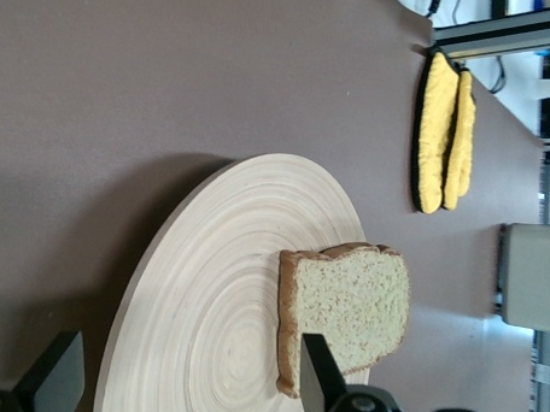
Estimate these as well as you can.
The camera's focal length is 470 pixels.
The bread at (345, 292), relative to the gripper: left side or right side?
right
Sideways distance, fingertips to the plate at (189, 402)? [millimetres]
left: 10
Tell me how far into the scene the plate at (189, 402) sits, measured from the camera. [millimetres]
308
What is the depth value of the bread at (345, 292)? [millimetres]
394
